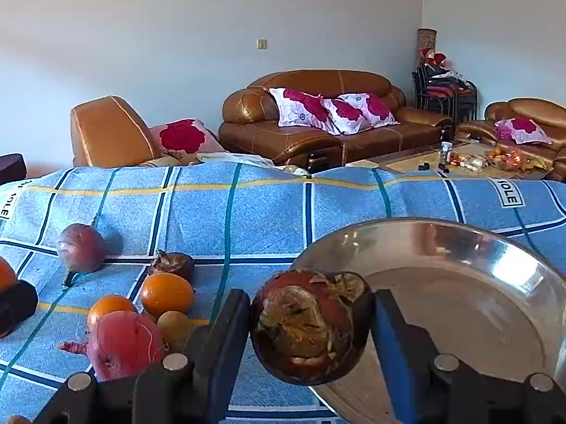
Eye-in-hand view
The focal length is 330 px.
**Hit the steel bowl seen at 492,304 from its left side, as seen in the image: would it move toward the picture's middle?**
No

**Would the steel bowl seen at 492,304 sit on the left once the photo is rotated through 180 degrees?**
Yes

